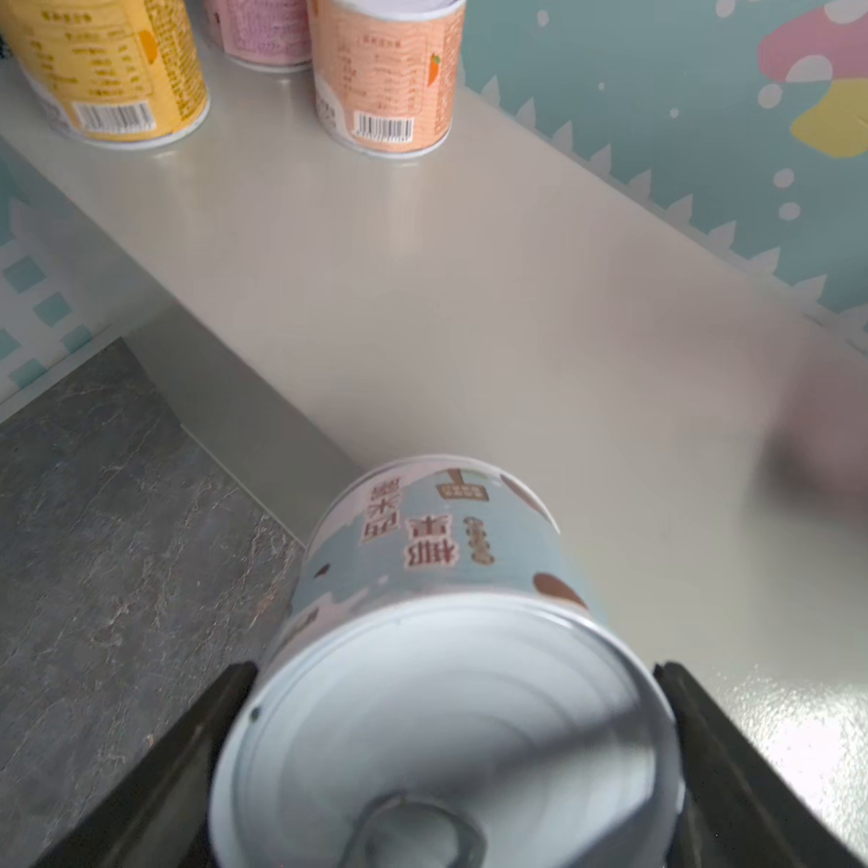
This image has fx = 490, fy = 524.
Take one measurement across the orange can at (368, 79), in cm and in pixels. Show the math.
Physical size ≈ 6.8 cm
Edges: (315, 79), (456, 79)
Apparent size = 456 - 315 = 141 px
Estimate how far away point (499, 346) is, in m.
0.211
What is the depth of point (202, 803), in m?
0.072
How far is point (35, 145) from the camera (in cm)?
22.0
